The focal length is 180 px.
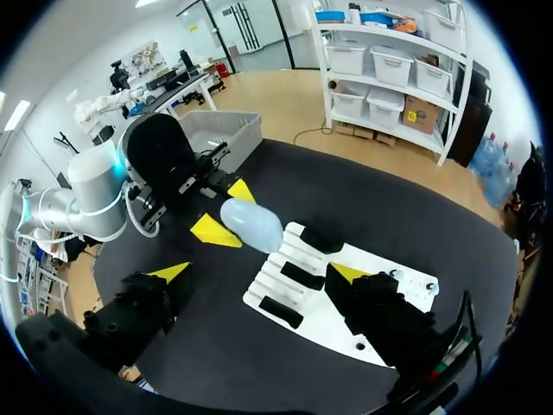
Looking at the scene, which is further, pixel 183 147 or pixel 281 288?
pixel 281 288

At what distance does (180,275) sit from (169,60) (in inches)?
199.36

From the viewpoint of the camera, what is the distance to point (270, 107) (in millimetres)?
2096

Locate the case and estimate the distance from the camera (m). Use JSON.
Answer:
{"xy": [251, 225], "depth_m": 0.129}

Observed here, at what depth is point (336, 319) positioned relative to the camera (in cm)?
20.7

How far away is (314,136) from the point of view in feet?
5.217

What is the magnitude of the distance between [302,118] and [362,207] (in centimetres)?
174.8

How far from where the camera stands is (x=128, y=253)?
1.253 ft

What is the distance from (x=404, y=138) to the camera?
1125 mm

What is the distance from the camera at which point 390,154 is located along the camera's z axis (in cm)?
124.0

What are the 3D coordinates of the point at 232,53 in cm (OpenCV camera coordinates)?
(-77.4, -341.5, 311.8)

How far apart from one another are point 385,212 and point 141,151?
0.374 m

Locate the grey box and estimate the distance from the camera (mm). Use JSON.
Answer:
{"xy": [219, 130], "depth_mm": 554}

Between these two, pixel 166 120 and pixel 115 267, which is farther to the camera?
pixel 115 267

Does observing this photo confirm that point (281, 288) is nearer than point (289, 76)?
Yes

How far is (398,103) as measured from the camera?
98.8 cm

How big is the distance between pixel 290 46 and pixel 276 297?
377.4cm

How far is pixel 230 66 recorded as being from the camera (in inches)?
135.81

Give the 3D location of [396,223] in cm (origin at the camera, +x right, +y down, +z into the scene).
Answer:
(23.2, 3.9, 26.4)
